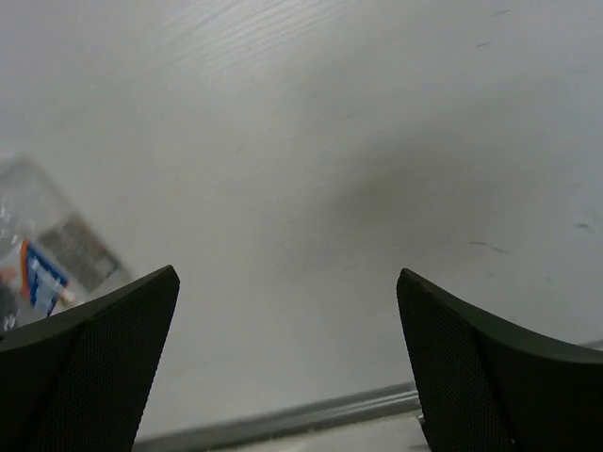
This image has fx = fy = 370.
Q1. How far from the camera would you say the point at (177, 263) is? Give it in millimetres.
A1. 375

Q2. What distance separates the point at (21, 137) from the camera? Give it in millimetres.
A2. 337

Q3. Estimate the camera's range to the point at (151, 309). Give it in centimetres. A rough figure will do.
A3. 12

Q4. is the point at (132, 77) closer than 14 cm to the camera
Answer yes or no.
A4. No.

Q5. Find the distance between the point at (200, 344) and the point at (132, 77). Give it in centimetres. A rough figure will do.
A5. 28

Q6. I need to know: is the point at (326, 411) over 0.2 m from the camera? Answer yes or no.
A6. Yes.

